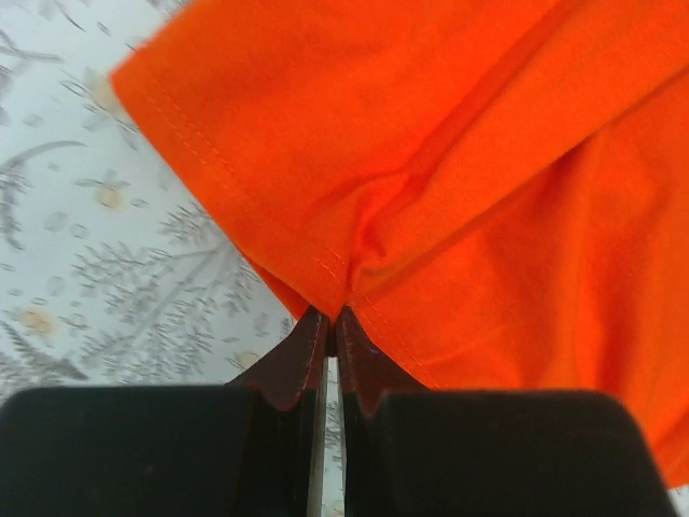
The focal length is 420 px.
**Question:** Work out how far the point at (x=488, y=311) is from the camera's viewpoint. Roughly is fine.
**Answer:** 183 millimetres.

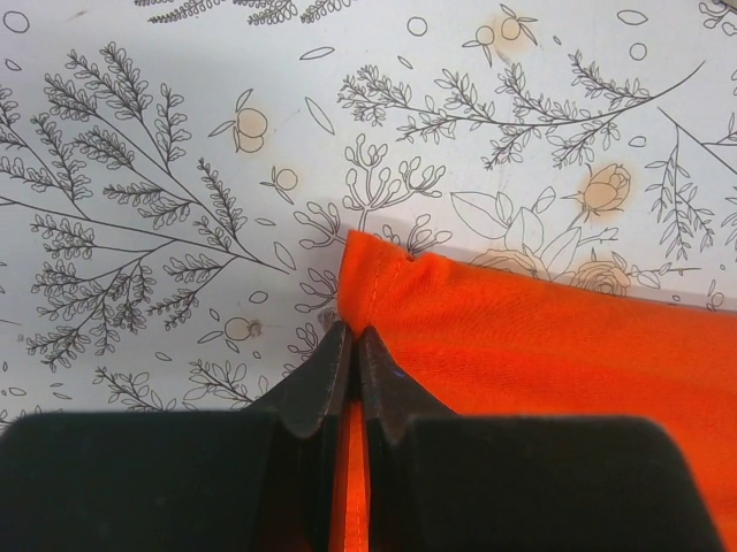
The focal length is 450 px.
**Question:** Work out how far the point at (x=446, y=170) is from the camera's viewpoint. Roughly is fine.
**Answer:** 155 millimetres.

